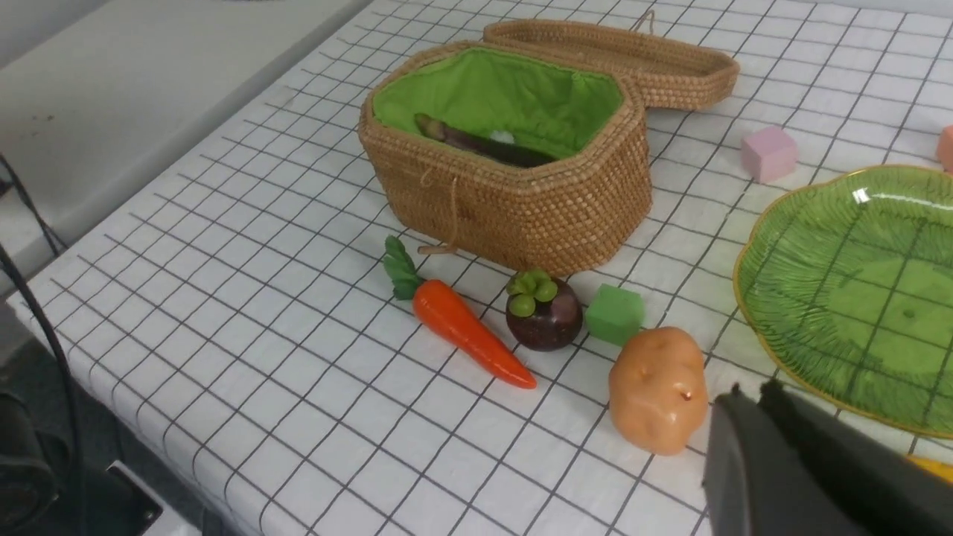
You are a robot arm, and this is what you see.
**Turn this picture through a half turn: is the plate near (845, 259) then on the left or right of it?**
left

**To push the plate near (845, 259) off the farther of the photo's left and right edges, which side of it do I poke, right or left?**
right

